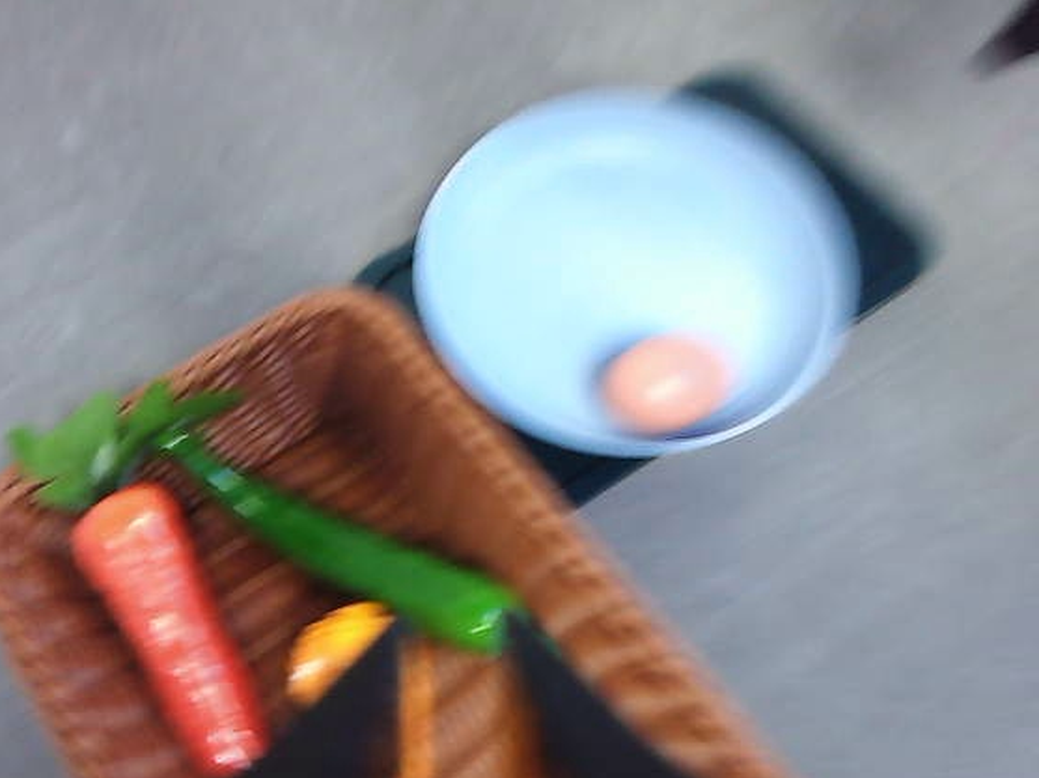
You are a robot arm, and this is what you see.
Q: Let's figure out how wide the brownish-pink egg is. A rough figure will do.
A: Roughly 2 inches.
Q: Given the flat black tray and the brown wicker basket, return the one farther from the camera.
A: The flat black tray.
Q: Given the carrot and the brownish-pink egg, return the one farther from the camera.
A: The brownish-pink egg.
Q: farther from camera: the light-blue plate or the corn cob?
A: The light-blue plate.
